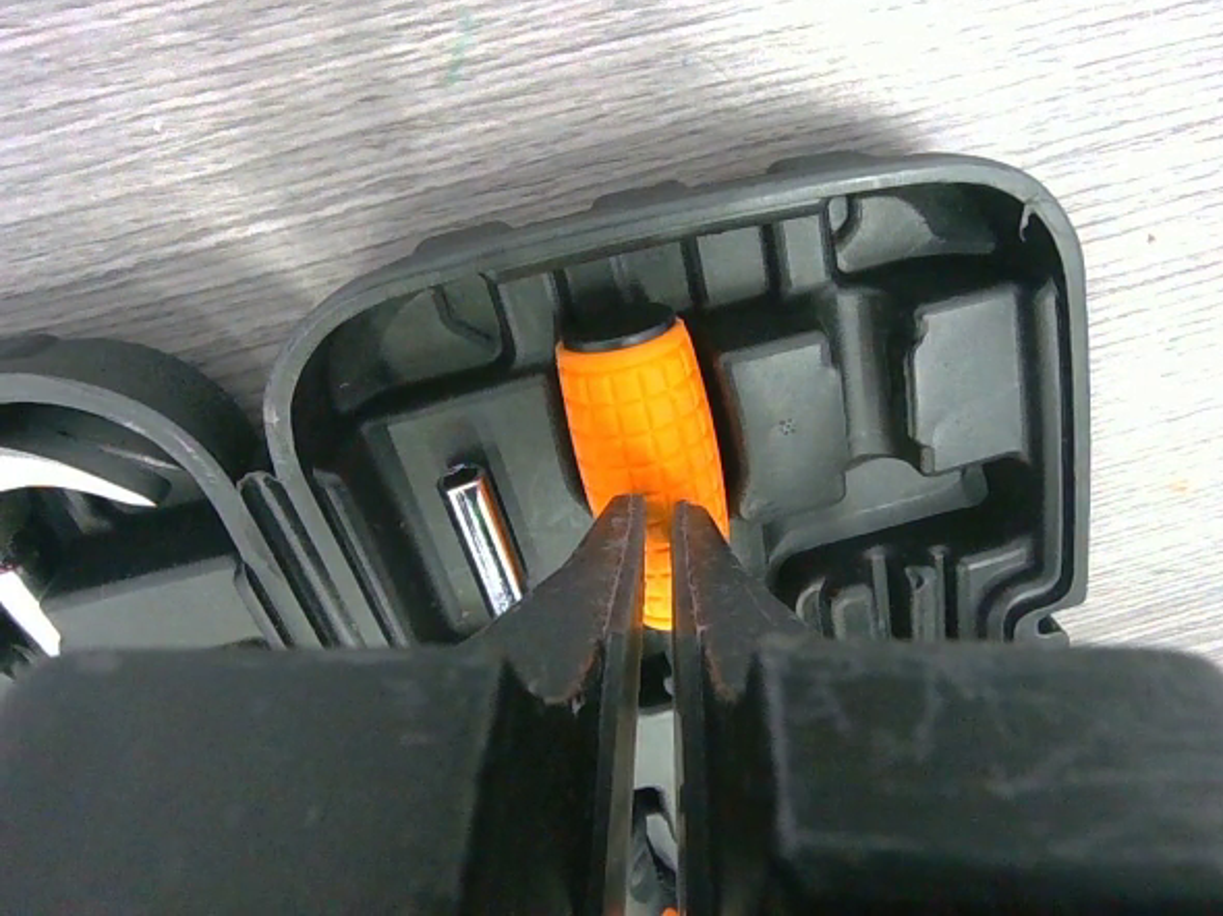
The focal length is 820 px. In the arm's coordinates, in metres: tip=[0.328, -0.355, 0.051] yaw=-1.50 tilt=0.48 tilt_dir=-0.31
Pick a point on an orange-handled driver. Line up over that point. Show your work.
Orange-handled driver: at (629, 371)
Going straight down, the gripper lands at: (624, 434)
Error right in the picture: about -0.003 m
Error up in the picture: about 0.026 m
Picture right, in the arm's axes = (cos(yaw), sin(yaw)) = (cos(-1.50), sin(-1.50)) = (0.071, -0.997)
Picture up, in the arm's axes = (-sin(yaw), cos(yaw)) = (0.997, 0.071)
Move = error right * picture right + error up * picture up = -0.003 * (0.071, -0.997) + 0.026 * (0.997, 0.071) = (0.026, 0.005) m
New position = tip + move = (0.328, -0.355) + (0.026, 0.005) = (0.354, -0.350) m
Distance to move = sqrt(0.026^2 + 0.005^2) = 0.026 m
Lined up before moving (within 0.02 m)? 0.026 >= 0.02, so no
